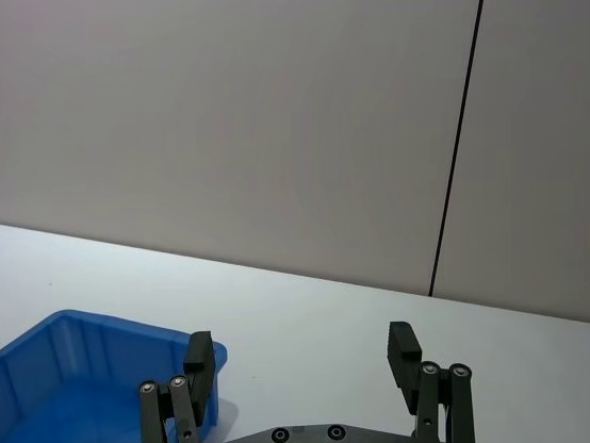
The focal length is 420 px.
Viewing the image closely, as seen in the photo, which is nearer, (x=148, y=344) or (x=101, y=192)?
(x=148, y=344)

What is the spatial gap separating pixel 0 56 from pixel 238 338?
555 millimetres

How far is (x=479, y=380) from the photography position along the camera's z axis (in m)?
0.422

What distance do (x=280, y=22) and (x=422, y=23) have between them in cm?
16.4

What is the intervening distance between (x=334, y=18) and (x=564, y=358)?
460 mm

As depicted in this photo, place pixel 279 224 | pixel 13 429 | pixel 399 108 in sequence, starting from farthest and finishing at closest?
1. pixel 279 224
2. pixel 399 108
3. pixel 13 429

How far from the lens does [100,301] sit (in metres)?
0.530

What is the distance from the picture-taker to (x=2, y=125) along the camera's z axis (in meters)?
0.663

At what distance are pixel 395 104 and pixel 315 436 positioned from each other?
0.455 m

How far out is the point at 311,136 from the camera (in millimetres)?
542

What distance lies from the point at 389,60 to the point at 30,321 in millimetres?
524

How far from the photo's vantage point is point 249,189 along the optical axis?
0.590 m

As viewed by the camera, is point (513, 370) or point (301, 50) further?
point (301, 50)

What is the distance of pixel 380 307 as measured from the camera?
1.758 feet

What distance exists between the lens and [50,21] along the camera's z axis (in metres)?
0.582

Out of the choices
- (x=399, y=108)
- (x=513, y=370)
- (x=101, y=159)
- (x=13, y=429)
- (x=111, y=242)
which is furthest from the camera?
(x=111, y=242)

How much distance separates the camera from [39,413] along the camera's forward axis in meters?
0.357

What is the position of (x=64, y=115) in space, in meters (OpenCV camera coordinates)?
(-0.348, -0.160, 0.628)

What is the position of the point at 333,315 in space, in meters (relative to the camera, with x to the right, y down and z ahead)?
(0.048, 0.116, 0.516)

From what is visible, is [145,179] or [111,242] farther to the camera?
[111,242]

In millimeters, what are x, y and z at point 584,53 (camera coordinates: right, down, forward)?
(296, -172, 434)

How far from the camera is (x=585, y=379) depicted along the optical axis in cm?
42.8

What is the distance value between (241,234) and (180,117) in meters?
0.186
